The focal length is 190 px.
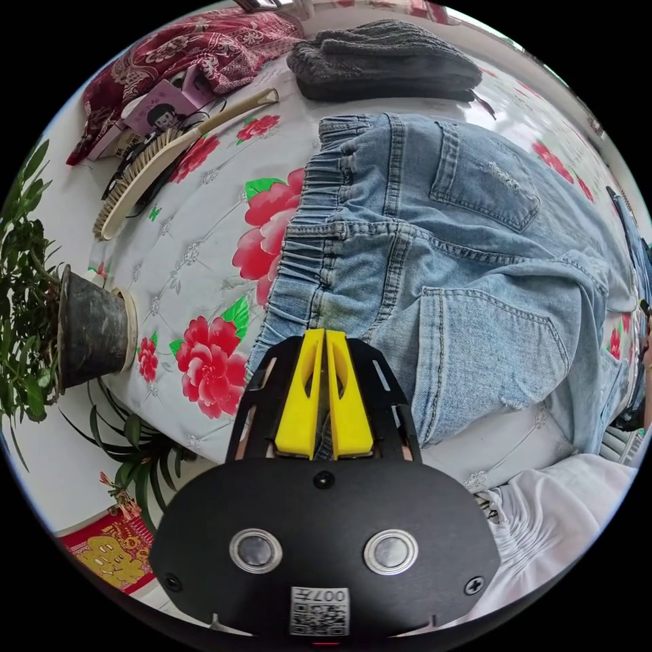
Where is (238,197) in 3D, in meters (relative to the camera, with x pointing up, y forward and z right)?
(0.183, 0.208, -0.122)

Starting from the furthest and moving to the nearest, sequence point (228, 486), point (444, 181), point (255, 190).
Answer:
point (255, 190)
point (444, 181)
point (228, 486)

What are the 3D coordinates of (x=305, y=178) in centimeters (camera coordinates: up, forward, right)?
(17.9, 18.1, -2.6)

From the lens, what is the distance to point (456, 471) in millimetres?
152

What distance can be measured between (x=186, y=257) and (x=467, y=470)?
18.45 inches

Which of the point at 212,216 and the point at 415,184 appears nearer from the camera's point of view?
the point at 415,184

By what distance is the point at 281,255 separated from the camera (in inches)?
7.17

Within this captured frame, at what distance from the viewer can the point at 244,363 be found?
0.21 meters

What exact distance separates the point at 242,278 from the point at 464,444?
31.3 cm

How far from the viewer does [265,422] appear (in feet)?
0.22

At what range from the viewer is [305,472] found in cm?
4.8

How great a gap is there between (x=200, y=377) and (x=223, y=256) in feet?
0.53

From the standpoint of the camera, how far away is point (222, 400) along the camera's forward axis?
210mm

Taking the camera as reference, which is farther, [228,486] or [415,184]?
[415,184]

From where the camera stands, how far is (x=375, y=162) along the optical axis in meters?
0.15

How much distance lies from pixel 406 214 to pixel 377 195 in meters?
0.04

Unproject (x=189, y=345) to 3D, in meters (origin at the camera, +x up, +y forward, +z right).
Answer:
(-0.019, 0.225, -0.192)

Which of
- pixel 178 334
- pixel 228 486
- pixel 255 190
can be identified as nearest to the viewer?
pixel 228 486

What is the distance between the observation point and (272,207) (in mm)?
198

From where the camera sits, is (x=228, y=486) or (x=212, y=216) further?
(x=212, y=216)

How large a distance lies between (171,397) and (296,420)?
295 mm

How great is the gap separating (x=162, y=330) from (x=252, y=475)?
314 mm

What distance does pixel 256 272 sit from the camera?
0.20 m
